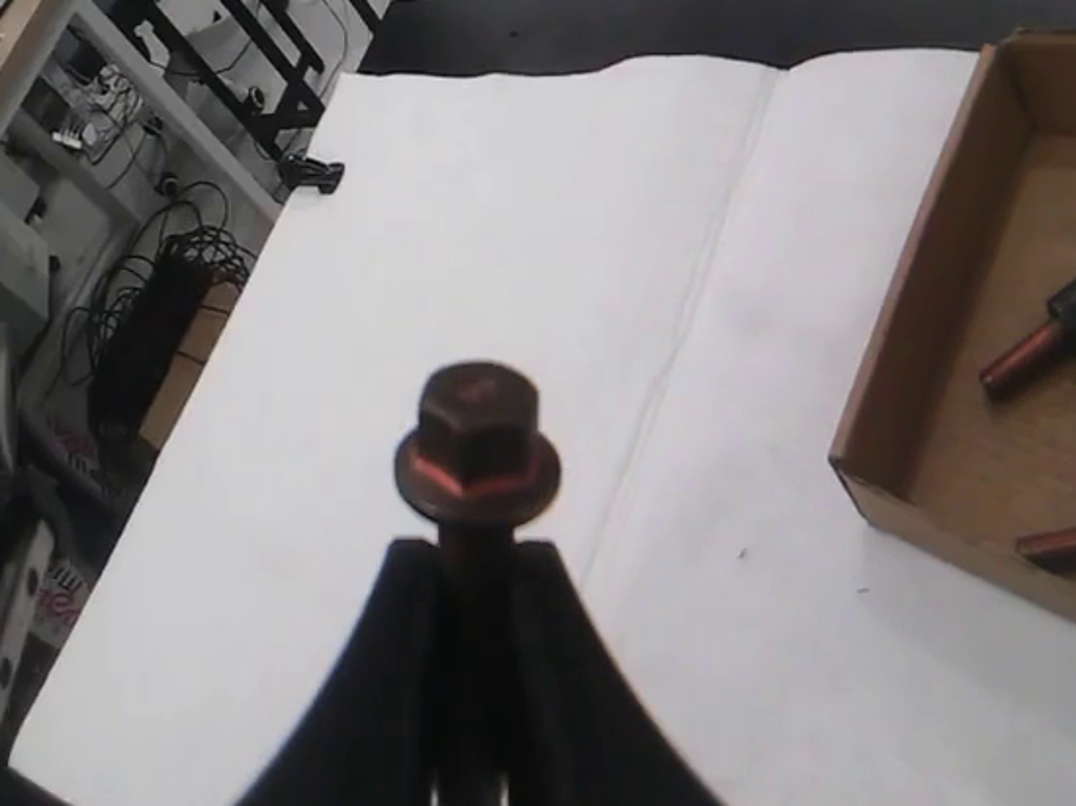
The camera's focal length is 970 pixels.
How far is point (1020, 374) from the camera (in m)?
0.330
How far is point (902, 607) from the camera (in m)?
0.314
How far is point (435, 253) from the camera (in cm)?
54.8
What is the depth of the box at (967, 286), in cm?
32.5
